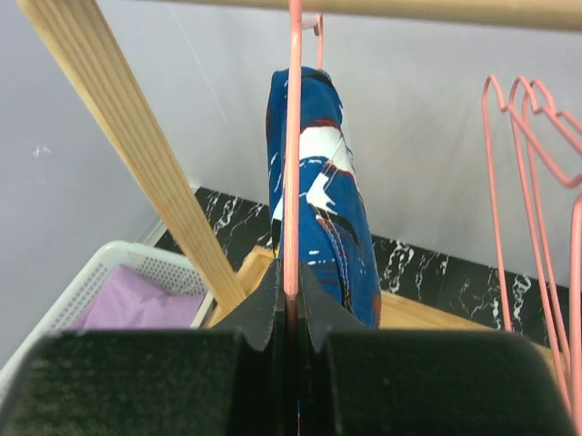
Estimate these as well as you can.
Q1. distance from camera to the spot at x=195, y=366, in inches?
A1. 1.3

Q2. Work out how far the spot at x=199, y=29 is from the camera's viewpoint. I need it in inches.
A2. 20.4

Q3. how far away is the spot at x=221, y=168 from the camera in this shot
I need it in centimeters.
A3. 78.9

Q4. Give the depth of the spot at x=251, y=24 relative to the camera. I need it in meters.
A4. 0.475

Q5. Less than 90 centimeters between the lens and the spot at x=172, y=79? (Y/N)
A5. Y

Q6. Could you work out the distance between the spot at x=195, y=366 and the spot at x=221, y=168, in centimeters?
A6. 78.4

